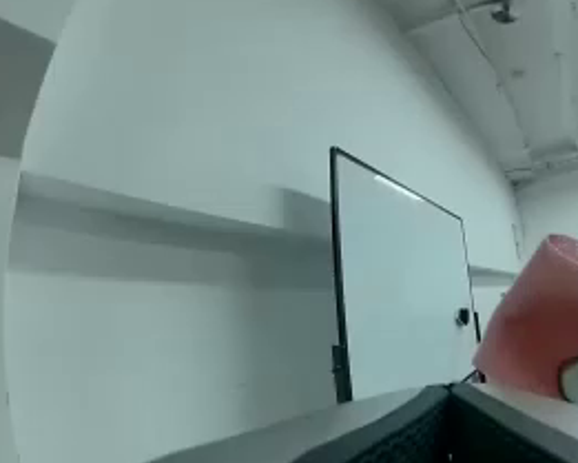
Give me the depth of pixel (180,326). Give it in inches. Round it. Roughly 35 inches
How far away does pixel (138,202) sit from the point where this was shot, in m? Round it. Roughly 0.75 metres
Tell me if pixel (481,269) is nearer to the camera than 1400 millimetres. Nope
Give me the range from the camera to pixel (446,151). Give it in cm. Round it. Roughly 230 centimetres
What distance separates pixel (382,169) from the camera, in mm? Roughly 1490 millimetres
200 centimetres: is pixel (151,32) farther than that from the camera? Nope
